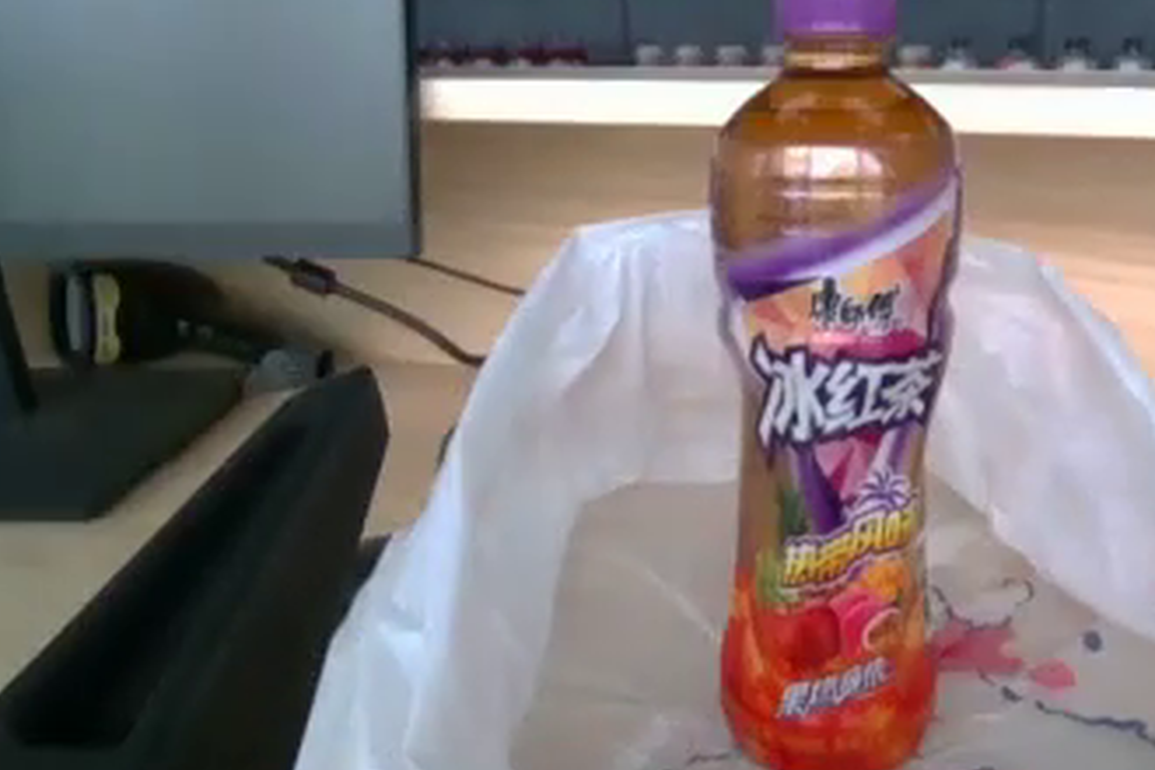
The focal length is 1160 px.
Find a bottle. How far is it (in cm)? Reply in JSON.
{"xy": [838, 376], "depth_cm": 28.9}
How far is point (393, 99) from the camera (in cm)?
52.2
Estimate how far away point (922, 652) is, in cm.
33.8
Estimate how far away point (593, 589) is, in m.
0.400
